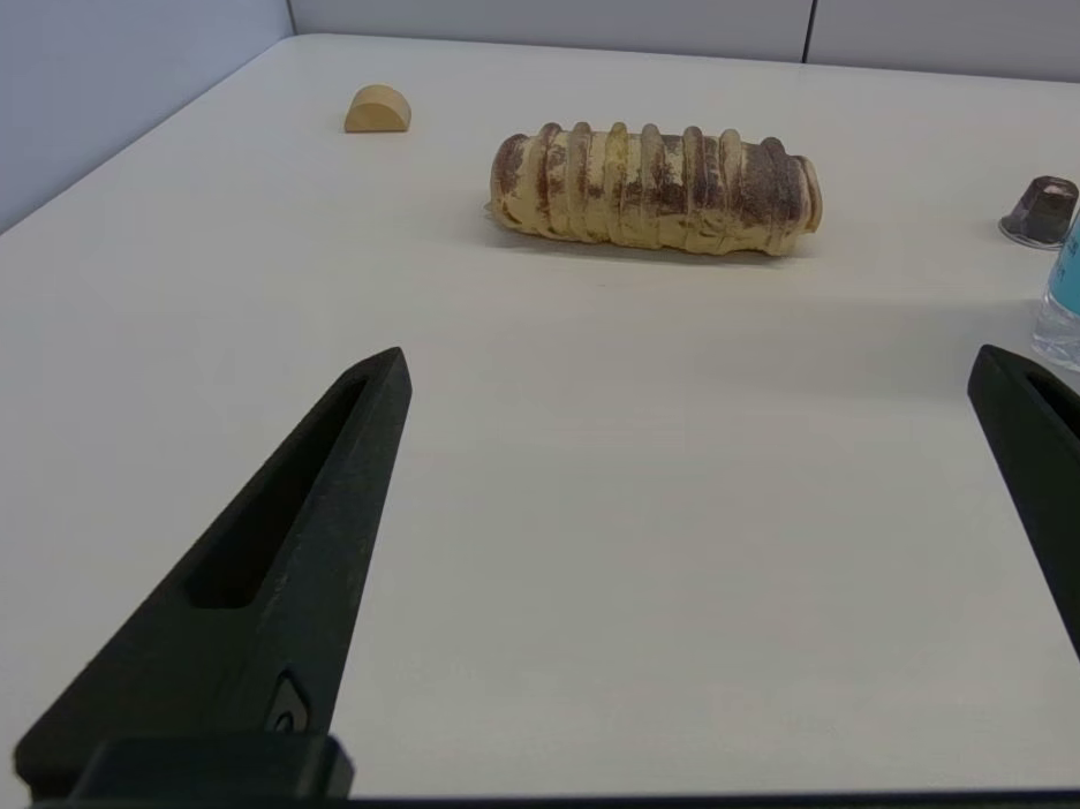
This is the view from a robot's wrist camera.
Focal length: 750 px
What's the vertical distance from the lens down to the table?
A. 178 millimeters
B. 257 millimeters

A. 178 millimeters

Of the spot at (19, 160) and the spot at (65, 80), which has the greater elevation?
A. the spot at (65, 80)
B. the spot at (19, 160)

A. the spot at (65, 80)

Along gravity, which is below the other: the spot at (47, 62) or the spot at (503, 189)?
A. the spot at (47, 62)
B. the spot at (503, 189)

B. the spot at (503, 189)

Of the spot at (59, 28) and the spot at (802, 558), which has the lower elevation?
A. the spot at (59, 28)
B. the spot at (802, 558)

B. the spot at (802, 558)

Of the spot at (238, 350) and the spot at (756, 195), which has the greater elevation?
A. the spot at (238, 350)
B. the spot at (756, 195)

B. the spot at (756, 195)

